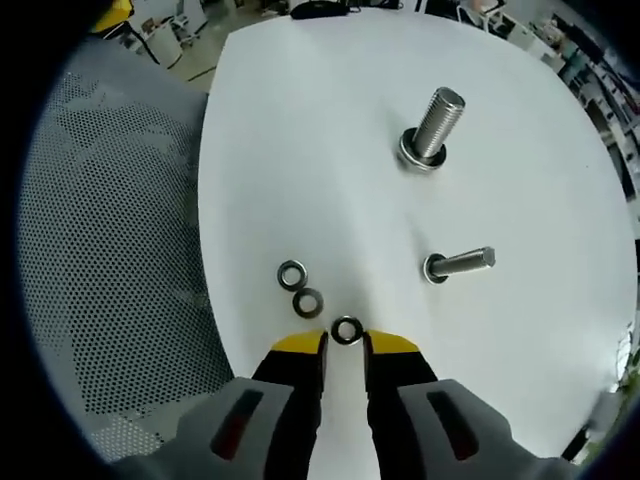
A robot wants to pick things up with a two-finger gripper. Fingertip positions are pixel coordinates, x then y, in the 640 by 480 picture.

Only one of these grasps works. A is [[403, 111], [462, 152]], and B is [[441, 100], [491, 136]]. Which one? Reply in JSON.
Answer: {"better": "A", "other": "misses"}

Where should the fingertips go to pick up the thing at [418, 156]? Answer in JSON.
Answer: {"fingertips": [[405, 114], [461, 148]]}

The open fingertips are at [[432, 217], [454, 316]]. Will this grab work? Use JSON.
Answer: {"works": true}

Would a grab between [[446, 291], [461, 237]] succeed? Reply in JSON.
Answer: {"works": true}

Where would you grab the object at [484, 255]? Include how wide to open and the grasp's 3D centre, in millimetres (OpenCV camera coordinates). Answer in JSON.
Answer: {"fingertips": [[442, 304], [464, 226]], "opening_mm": 46, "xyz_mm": [65, 13, 100]}

